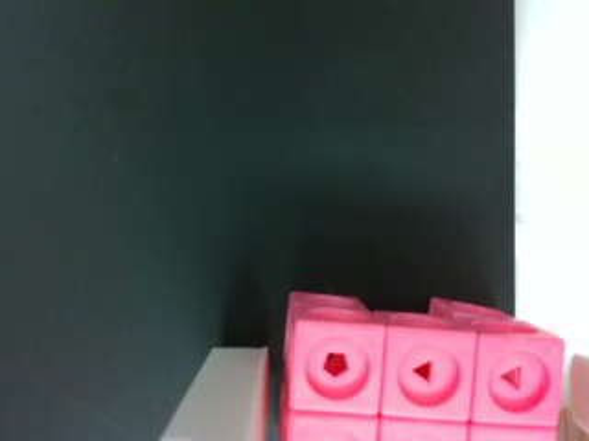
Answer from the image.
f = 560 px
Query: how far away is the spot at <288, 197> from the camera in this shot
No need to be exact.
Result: In this image, the depth of the spot at <288, 197> is roughly 16 centimeters.
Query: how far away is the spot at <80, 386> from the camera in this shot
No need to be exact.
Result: In this image, the depth of the spot at <80, 386> is roughly 16 centimeters.
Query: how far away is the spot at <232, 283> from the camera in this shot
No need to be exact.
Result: In this image, the depth of the spot at <232, 283> is roughly 16 centimeters.
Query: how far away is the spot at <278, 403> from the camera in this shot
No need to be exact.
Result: In this image, the depth of the spot at <278, 403> is roughly 16 centimeters.
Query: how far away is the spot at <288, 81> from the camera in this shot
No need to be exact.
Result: In this image, the depth of the spot at <288, 81> is roughly 16 centimeters.
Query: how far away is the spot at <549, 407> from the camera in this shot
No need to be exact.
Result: In this image, the depth of the spot at <549, 407> is roughly 12 centimeters.
